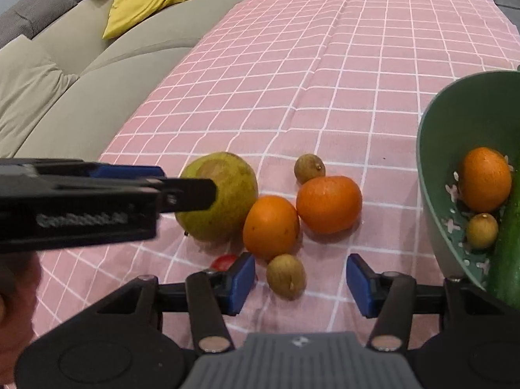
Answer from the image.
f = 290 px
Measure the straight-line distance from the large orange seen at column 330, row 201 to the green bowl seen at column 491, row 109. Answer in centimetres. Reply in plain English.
Straight-line distance, the large orange seen at column 330, row 201 to the green bowl seen at column 491, row 109: 14.4 centimetres.
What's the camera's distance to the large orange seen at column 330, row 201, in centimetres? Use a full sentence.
The depth of the large orange seen at column 330, row 201 is 18.7 centimetres.
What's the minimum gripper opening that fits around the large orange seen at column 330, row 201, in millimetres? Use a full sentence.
The large orange seen at column 330, row 201 is roughly 44 millimetres across.
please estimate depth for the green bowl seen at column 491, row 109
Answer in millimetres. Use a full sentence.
In this image, the depth of the green bowl seen at column 491, row 109 is roughly 183 millimetres.
